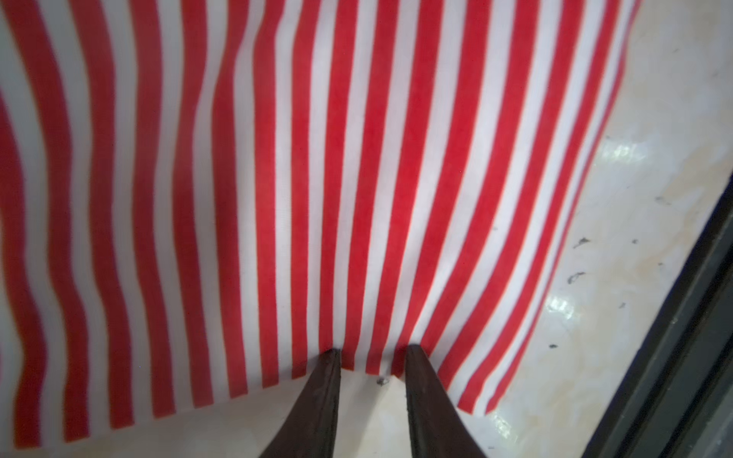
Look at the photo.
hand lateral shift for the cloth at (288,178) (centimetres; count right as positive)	-2.3
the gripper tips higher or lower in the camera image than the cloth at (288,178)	lower
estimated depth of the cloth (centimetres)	7.5
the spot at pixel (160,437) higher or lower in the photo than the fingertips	lower
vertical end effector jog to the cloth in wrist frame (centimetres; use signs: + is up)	6.4
